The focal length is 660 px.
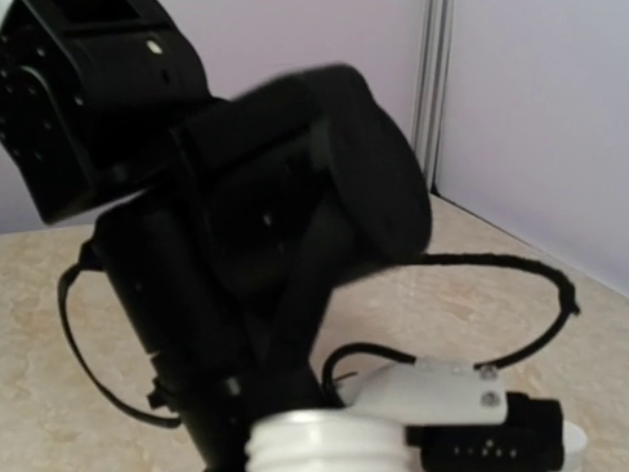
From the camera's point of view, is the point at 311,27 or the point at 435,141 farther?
the point at 435,141

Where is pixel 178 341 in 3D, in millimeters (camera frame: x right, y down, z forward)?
(-48, 37, 227)

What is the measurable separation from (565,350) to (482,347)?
0.252 feet

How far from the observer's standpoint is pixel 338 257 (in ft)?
0.619

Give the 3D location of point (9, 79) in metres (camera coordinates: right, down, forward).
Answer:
(-0.109, -0.056, 0.219)

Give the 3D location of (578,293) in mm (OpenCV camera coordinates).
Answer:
(278, 61, 663)

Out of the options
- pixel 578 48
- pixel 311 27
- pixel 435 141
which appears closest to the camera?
pixel 578 48

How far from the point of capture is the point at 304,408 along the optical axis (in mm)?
231

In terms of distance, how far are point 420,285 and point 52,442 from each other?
39.0 centimetres

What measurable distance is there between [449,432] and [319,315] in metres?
0.069

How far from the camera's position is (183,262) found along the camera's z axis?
223 millimetres

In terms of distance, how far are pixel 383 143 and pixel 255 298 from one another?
0.065 meters

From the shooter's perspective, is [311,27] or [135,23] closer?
[135,23]

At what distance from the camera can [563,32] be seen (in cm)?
73.9

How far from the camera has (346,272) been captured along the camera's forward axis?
0.193 m

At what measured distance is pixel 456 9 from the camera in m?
0.910

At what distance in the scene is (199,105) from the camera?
0.838 ft

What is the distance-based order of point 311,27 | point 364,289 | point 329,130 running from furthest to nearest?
point 311,27 → point 364,289 → point 329,130

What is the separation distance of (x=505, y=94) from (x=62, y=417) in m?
0.674

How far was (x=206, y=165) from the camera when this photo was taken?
20.8 centimetres

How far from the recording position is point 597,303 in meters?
0.646

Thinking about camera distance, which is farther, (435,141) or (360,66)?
(435,141)

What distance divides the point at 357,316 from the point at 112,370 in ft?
0.737
